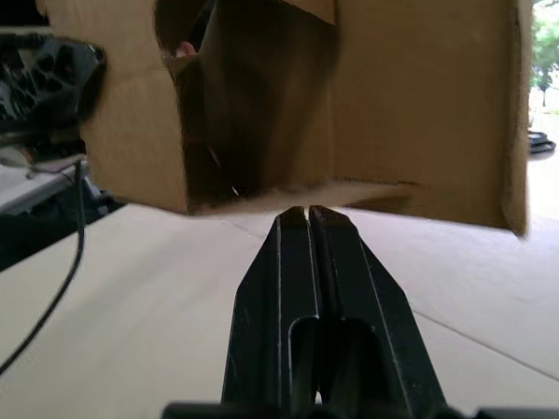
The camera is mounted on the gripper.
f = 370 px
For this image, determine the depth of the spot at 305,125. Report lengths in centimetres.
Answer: The spot at 305,125 sits about 13.0 cm away.
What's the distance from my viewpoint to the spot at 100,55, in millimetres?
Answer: The spot at 100,55 sits about 113 mm away.
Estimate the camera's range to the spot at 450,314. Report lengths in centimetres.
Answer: 26.9 cm or so.
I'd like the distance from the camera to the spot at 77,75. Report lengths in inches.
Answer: The camera is 4.8 in from the spot at 77,75.
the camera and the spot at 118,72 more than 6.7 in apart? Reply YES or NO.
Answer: NO
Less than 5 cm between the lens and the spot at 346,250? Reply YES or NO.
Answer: NO
